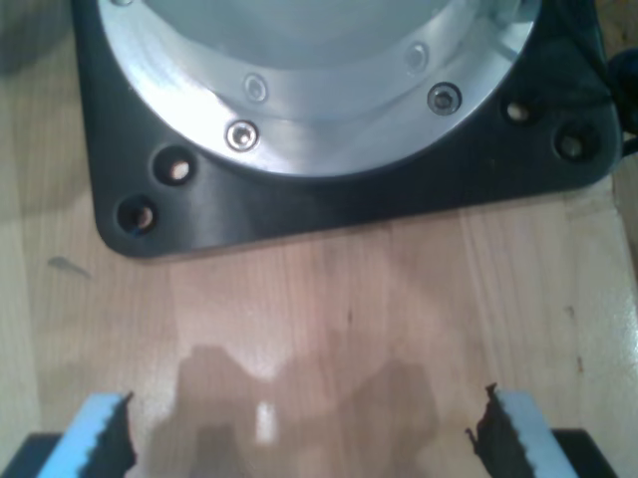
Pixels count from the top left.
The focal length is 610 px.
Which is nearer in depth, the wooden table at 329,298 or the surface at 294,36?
The surface at 294,36
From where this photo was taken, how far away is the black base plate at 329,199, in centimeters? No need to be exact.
16 cm
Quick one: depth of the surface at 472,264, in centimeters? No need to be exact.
17 cm
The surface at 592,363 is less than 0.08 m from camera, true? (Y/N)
N
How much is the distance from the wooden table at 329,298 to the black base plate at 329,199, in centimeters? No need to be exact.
3 cm
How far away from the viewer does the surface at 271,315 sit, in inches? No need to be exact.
7 in
